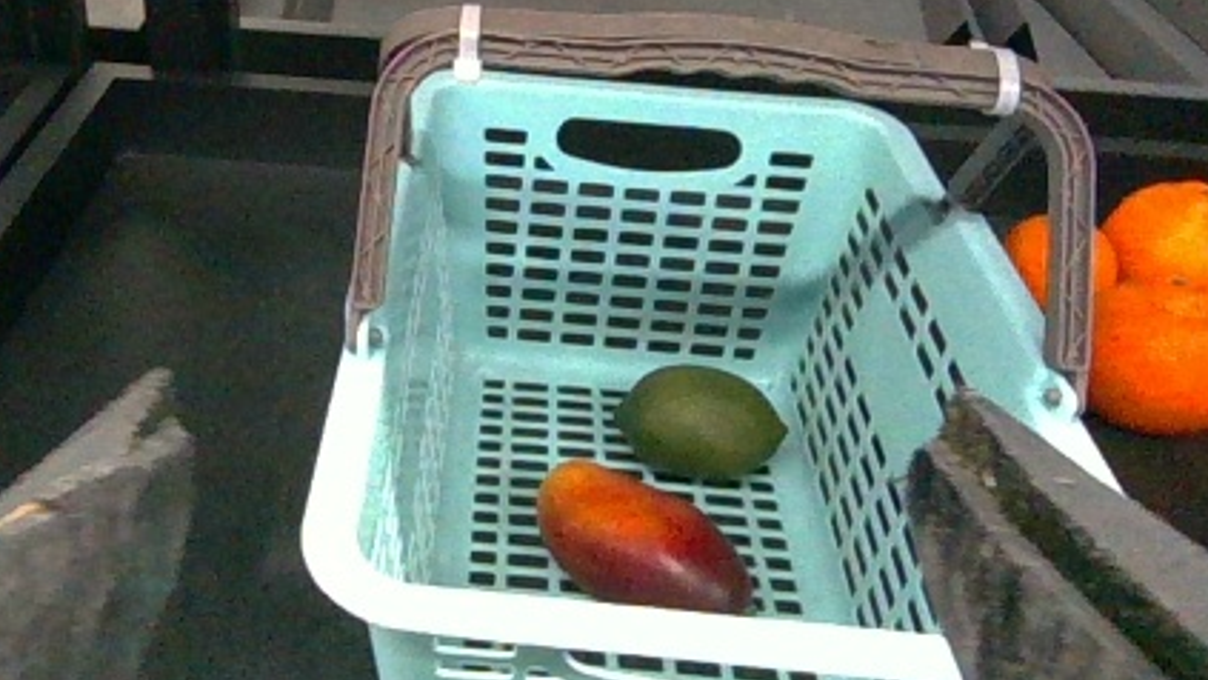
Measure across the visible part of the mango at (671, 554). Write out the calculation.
Real span ≈ 10.6 cm
Endpoints: (538, 510), (752, 582)
Span in the image = √((752 − 538)² + (582 − 510)²) = 226 px
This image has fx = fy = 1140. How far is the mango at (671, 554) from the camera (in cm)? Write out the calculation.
Distance = focal length × real span / span in the image = 1140 × 10.6 / 226 = 53.5 cm
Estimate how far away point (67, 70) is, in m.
0.928
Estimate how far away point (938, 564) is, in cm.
9.4
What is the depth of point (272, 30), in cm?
101.4
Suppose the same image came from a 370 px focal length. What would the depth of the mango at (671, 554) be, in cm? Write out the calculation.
Distance = focal length × real span / span in the image = 370 × 10.6 / 226 = 17.4 cm
